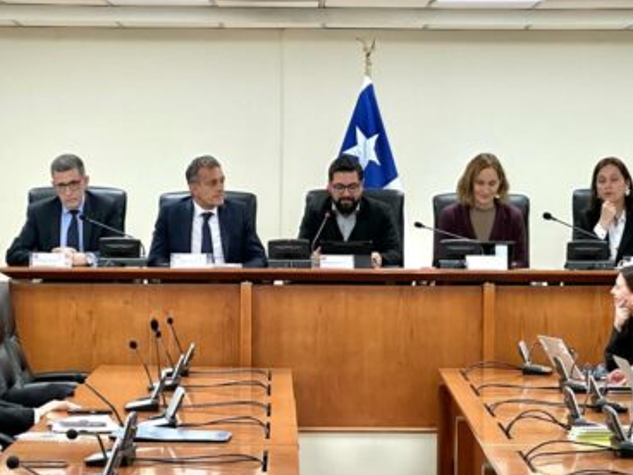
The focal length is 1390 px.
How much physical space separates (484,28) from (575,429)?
6.70 meters

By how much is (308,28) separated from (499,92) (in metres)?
1.56

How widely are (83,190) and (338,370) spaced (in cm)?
207

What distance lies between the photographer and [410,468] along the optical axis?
5948 millimetres

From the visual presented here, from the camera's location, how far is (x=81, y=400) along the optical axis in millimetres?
4903

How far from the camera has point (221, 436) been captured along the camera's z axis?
407 centimetres

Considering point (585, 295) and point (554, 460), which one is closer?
point (554, 460)

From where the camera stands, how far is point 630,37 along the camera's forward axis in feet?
35.4

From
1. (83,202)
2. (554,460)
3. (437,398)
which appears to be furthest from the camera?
(83,202)

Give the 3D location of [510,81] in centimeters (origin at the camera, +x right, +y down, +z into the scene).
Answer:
(150, -120, 1081)

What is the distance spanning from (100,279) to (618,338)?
87.9 inches

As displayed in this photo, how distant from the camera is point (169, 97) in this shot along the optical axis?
35.4 ft

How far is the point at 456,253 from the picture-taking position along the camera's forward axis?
6.63m

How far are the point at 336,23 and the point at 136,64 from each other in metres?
1.64

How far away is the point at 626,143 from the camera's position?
10.9 metres

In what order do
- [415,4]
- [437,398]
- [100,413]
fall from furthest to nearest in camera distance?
[415,4], [437,398], [100,413]

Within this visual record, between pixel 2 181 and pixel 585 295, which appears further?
pixel 2 181

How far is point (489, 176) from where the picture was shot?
7474 mm

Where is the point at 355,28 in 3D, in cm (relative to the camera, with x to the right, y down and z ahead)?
(29, -158, 1061)

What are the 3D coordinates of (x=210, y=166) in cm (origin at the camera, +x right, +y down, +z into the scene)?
(-53, -36, 701)

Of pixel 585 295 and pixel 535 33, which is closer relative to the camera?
pixel 585 295

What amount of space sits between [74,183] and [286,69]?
12.5 ft

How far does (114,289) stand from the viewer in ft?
19.8
